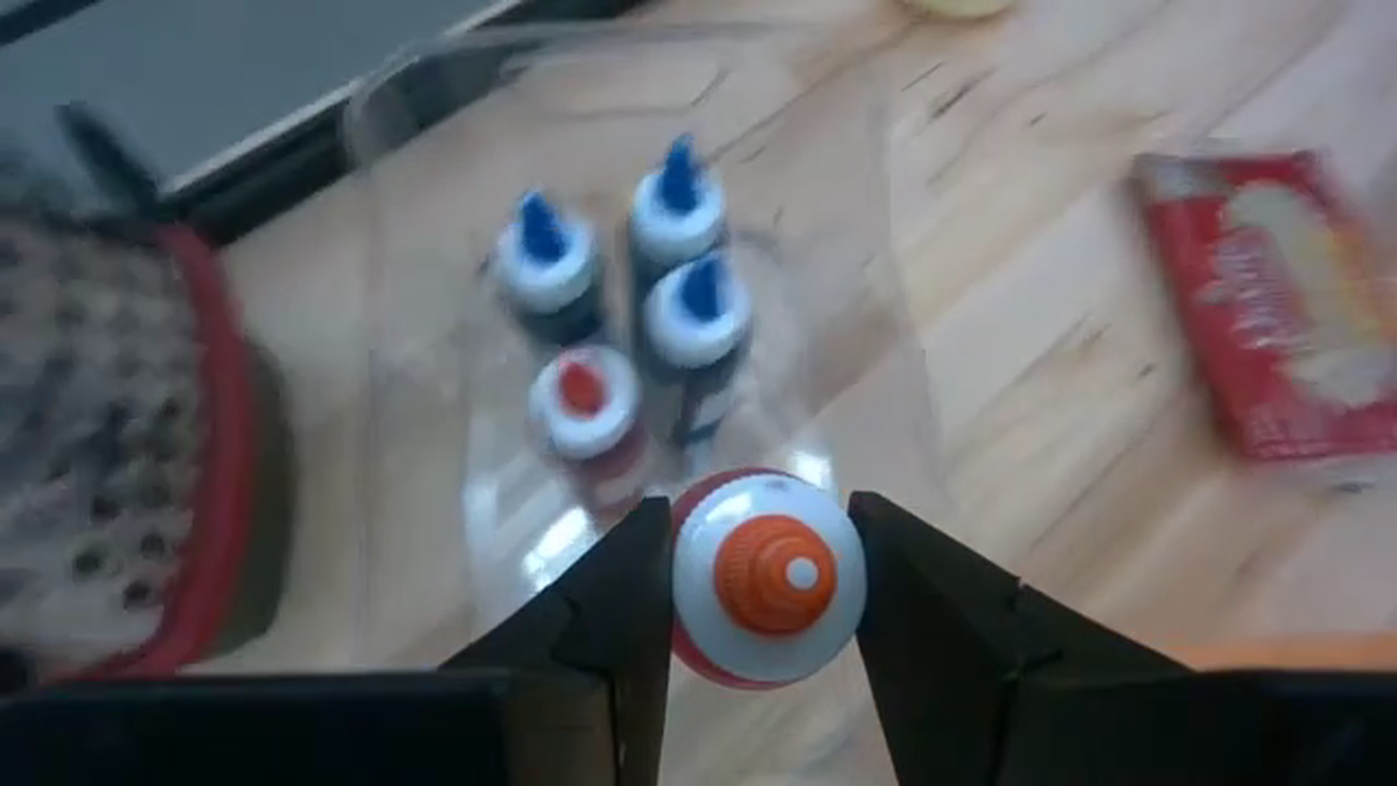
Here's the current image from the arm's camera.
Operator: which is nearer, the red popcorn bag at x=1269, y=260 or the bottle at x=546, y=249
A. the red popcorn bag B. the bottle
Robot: B
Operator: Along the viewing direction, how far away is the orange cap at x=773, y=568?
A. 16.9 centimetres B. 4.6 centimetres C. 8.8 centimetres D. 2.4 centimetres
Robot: C
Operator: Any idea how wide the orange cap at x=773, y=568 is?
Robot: 1.5 centimetres.
